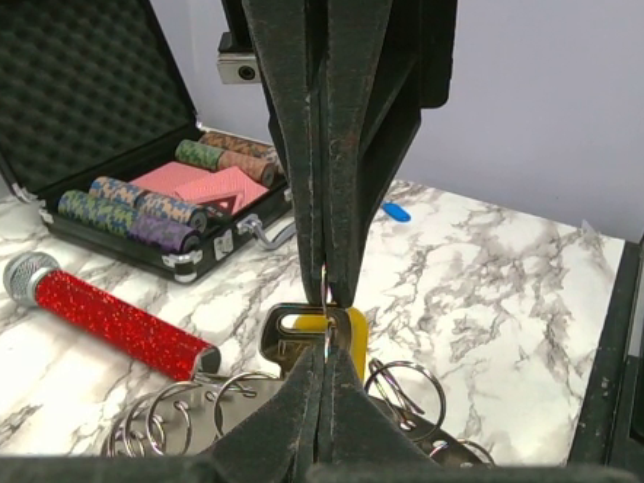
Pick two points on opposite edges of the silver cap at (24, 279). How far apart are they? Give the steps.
True span: about 4.8 cm
Endpoints: (13, 298), (41, 252)
Span in pixels = sqrt((41 - 13)^2 + (298 - 252)^2) = 54 px
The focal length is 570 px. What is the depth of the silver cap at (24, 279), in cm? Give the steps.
Depth = focal length * true span / span in pixels = 570 * 4.8 / 54 = 50.7 cm
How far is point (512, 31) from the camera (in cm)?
70.8
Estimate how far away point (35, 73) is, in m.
0.640
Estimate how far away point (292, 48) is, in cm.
13.6
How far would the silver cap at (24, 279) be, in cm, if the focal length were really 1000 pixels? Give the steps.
Depth = focal length * true span / span in pixels = 1000 * 4.8 / 54 = 88.9 cm
